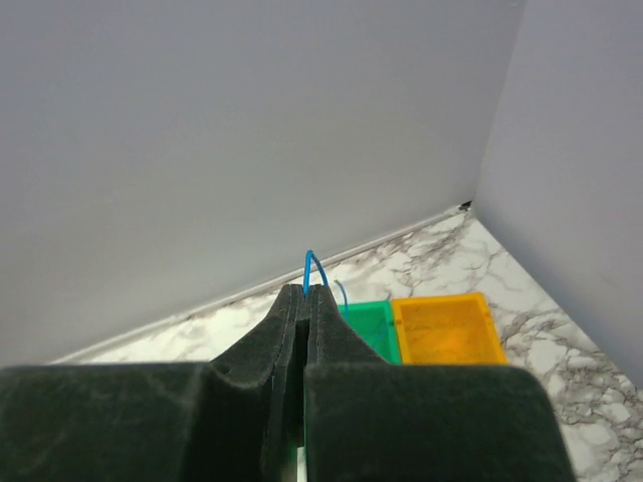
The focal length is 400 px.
Q1. how far away is the spot at pixel <362, 195> from the camera in this shot
A. 98.6 cm B. 23.2 cm C. 60.8 cm D. 37.5 cm
A1. C

Q2. Say how far the spot at pixel <265, 459> is from the spot at pixel <122, 272>.
A. 54.0 cm B. 26.2 cm
A2. A

Q3. Calculate the distance from the spot at pixel <20, 308> to the spot at pixel <487, 146>.
A. 71.7 cm B. 47.4 cm
A3. A

Q4. How much distance lies between the spot at pixel <577, 199> and the spot at pixel <173, 68>, point to point?
A. 51.0 cm B. 29.3 cm C. 16.8 cm D. 88.8 cm
A4. A

Q5. Do you think the spot at pixel <487, 146> or the spot at pixel <20, 308> is closer to the camera?
A. the spot at pixel <487, 146> B. the spot at pixel <20, 308>
A5. B

Q6. Tell me the distance from the viewpoint to the spot at pixel <577, 199>.
A. 51.4 cm B. 91.2 cm C. 161.9 cm
A6. A

